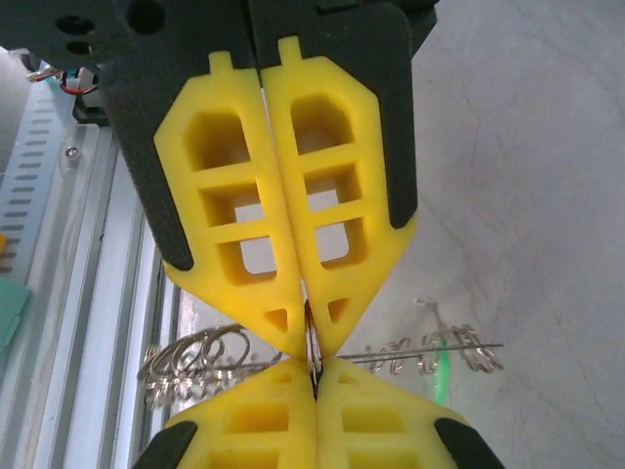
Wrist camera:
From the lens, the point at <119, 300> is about 26.6 centimetres away.
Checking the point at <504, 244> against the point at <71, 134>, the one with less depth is the point at <504, 244>.
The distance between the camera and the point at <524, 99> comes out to 32.1 centimetres.
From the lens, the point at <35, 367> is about 24.8 centimetres away.
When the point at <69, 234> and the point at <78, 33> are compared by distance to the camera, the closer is the point at <78, 33>.
